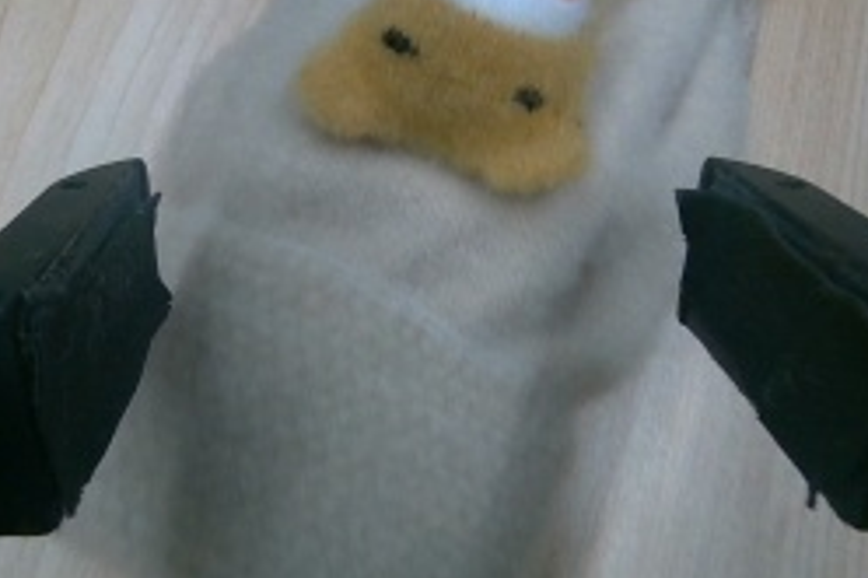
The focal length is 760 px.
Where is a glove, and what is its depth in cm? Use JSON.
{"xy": [414, 306], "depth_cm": 11.0}
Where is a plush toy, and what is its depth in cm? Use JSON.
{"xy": [456, 106], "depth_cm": 11.6}
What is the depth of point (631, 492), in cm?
14.0
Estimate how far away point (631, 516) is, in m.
0.14
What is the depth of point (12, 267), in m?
0.07
